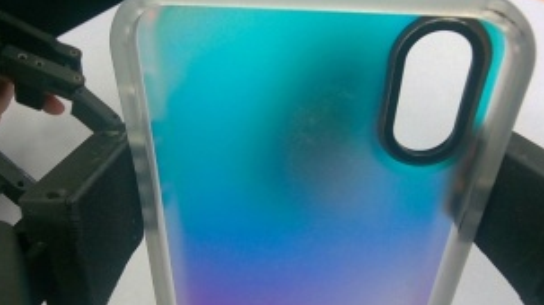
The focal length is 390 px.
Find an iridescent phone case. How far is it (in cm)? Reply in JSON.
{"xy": [313, 185], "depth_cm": 7.3}
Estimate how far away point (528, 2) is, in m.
0.341
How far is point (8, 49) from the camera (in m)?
0.239
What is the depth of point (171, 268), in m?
0.086
